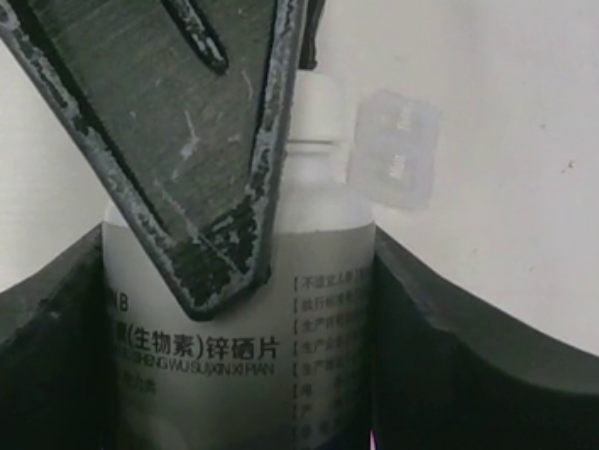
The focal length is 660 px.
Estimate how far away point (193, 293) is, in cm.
9.5
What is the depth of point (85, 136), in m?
0.095
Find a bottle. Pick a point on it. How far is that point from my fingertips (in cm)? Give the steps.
Where the fingertips would meet: at (239, 238), depth: about 14.9 cm
Bottle: at (237, 447), depth: about 10.3 cm
Ahead = object depth - fingertip depth = 10.3 - 14.9 = -4.6 cm
Right of the fingertips: about 0.0 cm
Down from the fingertips: about 2.7 cm
Straight-line distance = sqrt(ahead^2 + right^2 + down^2) = sqrt((-4.6)^2 + 0.0^2 + 2.7^2) = 5.3 cm
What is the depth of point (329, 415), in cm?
10.8
